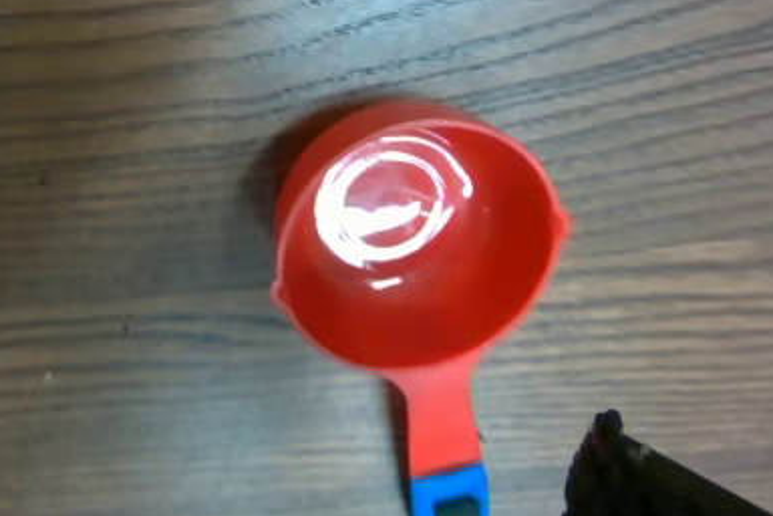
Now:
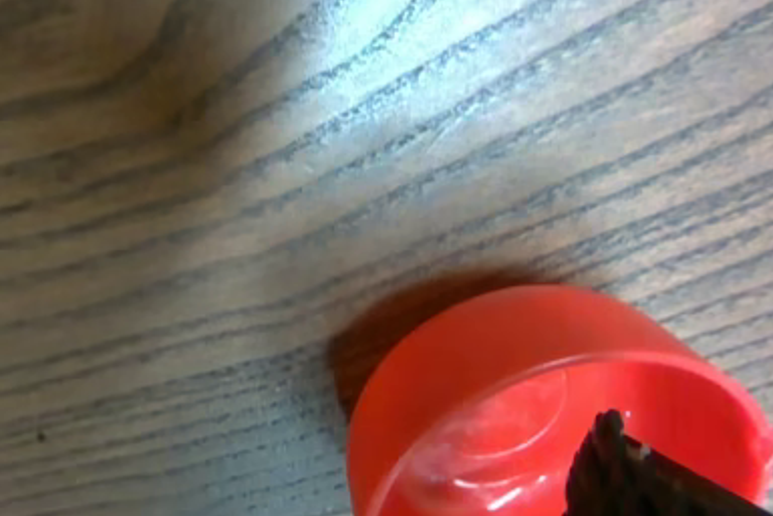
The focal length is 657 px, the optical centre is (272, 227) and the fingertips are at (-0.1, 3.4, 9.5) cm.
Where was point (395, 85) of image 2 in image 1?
out of view
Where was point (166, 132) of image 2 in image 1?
out of view
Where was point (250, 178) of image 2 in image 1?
out of view
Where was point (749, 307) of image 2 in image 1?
[580, 168]
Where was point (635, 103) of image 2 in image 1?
out of view
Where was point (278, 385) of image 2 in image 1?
[233, 169]
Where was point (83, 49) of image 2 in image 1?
out of view
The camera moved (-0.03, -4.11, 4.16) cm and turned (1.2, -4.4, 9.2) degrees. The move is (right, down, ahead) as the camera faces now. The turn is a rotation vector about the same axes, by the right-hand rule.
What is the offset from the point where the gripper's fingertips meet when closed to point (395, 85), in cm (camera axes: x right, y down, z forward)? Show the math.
Same point in image 1: out of view, so can't triangulate
Estimated depth ~ 10.9 cm
Right of the camera = (x - centre x) * depth / focal length = (395 - 272) * 10.9 / 657 = 2.0 cm
Down from the camera = (y - centre y) * depth / focal length = (85 - 227) * 10.9 / 657 = -2.4 cm
Offset = (right, down, depth) - fingertips = (2.0, -2.4, 10.9) - (-0.1, 3.4, 9.5) = (2.1, -5.8, 1.4) cm
Between the fingers? no
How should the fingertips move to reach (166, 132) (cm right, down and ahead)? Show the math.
Same point in image 1: out of view, so can't triangulate
Estimated depth ~ 11.0 cm
Right of the camera = (x - centre x) * depth / focal length = (166 - 272) * 11.0 / 657 = -1.8 cm
Down from the camera = (y - centre y) * depth / focal length = (132 - 227) * 11.0 / 657 = -1.6 cm
Offset = (right, down, depth) - fingertips = (-1.8, -1.6, 11.0) - (-0.1, 3.4, 9.5) = (-1.7, -5.0, 1.5) cm
Between the fingers? no
